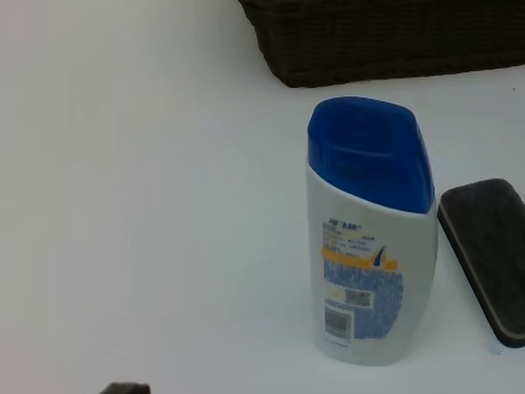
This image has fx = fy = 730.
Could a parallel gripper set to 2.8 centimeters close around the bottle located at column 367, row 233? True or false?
false
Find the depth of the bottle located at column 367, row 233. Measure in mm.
About 304 millimeters from the camera.
